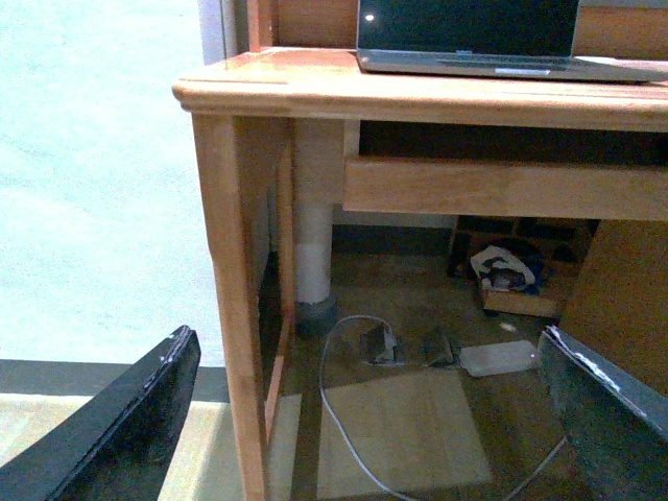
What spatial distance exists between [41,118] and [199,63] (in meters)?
0.265

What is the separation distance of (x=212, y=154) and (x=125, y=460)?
12.81 inches

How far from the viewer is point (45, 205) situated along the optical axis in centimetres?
70.1

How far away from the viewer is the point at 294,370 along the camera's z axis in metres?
1.067

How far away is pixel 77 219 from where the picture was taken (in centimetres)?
71.7

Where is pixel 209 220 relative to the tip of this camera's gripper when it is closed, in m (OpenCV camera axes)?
(-0.129, -0.056, 0.300)

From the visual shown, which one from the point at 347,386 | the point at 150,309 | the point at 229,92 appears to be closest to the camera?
the point at 229,92

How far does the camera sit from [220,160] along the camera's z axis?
14.42 inches

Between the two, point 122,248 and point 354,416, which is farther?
point 354,416

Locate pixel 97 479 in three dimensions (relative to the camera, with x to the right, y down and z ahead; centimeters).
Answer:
(-3.7, 3.5, 6.4)

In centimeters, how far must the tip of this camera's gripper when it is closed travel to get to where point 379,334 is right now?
109.5

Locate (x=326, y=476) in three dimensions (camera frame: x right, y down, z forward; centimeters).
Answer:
(-1.5, 44.4, 83.7)

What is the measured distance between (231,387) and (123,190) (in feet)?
1.294

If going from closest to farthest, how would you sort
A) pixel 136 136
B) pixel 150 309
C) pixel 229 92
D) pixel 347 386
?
1. pixel 229 92
2. pixel 136 136
3. pixel 150 309
4. pixel 347 386

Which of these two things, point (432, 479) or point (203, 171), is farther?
point (432, 479)

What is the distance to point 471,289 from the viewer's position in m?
1.412

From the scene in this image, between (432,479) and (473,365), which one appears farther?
(473,365)

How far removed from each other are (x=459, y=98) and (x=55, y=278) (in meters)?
0.788

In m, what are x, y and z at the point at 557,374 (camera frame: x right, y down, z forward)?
(0.051, 0.027, 0.094)

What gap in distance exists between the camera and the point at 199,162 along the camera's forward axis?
1.208 ft

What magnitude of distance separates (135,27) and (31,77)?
176mm

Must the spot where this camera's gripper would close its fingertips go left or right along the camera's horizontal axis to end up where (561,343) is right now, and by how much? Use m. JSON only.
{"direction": "right", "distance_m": 0.042}

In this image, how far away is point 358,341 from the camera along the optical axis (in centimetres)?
117.3

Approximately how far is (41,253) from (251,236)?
53.8 cm

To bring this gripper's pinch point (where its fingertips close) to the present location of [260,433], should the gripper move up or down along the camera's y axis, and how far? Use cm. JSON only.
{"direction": "down", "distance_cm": 21.8}

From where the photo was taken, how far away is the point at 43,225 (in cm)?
72.1

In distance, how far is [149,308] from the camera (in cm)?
81.7
